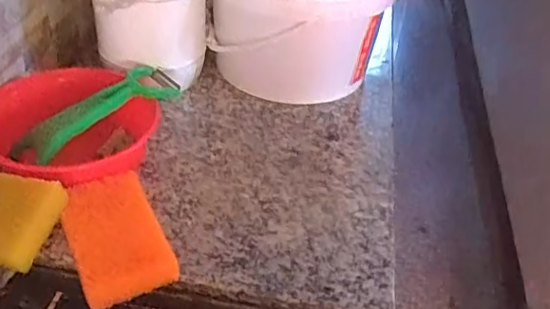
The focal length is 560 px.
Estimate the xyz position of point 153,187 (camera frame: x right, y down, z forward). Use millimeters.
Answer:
(-122, 33, 558)

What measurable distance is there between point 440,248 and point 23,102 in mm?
1361

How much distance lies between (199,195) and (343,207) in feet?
0.475

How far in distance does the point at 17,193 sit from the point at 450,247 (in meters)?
1.460

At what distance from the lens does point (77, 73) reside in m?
0.592

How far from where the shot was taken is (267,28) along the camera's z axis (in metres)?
0.667

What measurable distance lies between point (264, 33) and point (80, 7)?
24.8 centimetres

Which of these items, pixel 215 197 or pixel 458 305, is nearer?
pixel 215 197

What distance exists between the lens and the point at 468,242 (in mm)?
1728

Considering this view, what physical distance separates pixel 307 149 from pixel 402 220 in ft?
3.681

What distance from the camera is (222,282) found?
0.473 m

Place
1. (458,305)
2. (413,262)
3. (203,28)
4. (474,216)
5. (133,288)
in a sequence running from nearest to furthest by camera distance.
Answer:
(133,288) < (203,28) < (458,305) < (413,262) < (474,216)

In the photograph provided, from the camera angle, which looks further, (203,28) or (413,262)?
(413,262)

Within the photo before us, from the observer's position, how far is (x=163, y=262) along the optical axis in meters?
0.457

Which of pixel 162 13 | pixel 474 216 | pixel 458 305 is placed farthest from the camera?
pixel 474 216

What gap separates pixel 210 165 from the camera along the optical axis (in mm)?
598

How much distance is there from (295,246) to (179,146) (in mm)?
191

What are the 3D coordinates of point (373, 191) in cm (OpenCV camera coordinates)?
(10.4, 3.9, 59.0)

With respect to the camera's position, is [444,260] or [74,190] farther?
[444,260]

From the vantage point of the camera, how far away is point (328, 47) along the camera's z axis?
71.0cm

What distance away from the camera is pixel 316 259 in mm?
503

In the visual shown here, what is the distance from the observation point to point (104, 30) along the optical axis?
2.128 ft

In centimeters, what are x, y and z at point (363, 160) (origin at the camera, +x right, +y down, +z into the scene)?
(10.0, 0.7, 63.4)
